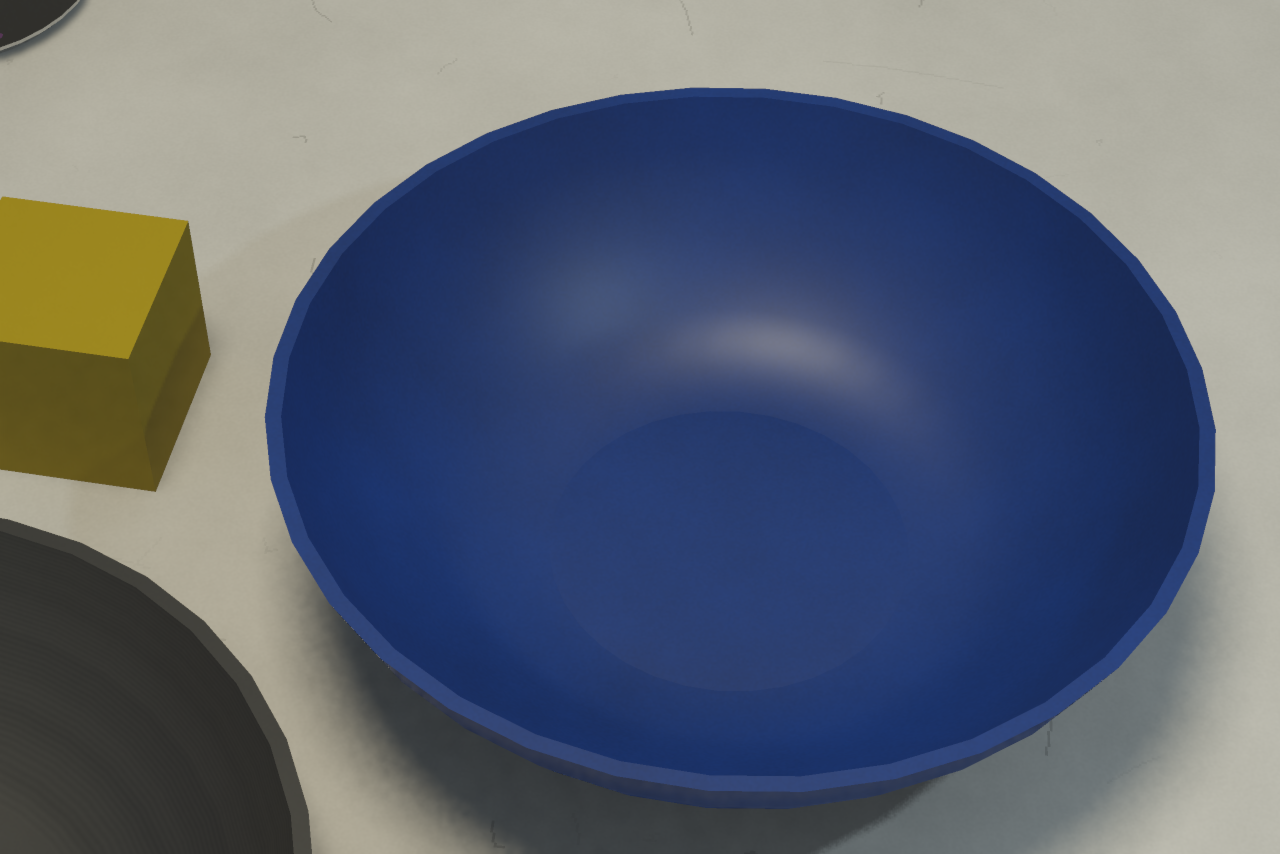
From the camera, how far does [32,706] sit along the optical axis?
0.43 metres

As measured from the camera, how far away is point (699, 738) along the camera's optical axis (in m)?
0.44

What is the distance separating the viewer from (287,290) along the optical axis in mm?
524

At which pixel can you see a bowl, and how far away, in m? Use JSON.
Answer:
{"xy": [740, 445], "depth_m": 0.490}

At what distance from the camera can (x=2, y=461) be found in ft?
1.59

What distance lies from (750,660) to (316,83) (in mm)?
202

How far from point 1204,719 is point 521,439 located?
148 millimetres

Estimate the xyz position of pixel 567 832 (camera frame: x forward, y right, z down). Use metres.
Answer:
(0.431, -0.013, 0.075)

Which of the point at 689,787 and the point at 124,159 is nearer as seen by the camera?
the point at 689,787

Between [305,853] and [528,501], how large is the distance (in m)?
0.11

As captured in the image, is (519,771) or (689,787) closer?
(689,787)

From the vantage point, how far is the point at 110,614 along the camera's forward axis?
0.43 meters

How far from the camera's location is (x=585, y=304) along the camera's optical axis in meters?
0.50

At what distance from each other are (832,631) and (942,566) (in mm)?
28

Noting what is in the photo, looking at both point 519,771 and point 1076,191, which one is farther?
point 1076,191

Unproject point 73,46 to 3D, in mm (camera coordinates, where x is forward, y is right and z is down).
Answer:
(579, -140, -94)

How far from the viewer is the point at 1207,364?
1.686ft

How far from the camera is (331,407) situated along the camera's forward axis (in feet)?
1.49
